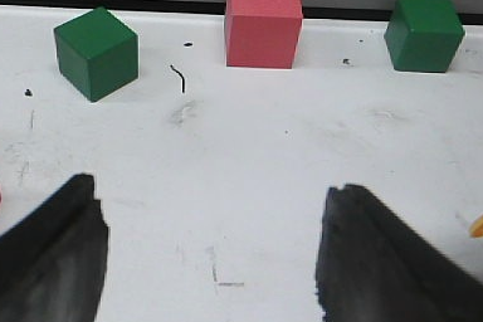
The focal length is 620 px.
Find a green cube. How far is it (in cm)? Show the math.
Pixel: (96, 45)
Edges: (80, 16), (116, 90)
Apparent size = √((116 - 80)² + (90 - 16)²) = 82 px
Real size ≈ 6.6 cm
Depth = focal length × real size / apparent size = 620 × 6.6 / 82 = 49.9 cm
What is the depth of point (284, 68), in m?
0.55
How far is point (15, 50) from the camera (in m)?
0.54
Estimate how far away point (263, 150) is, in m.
0.48
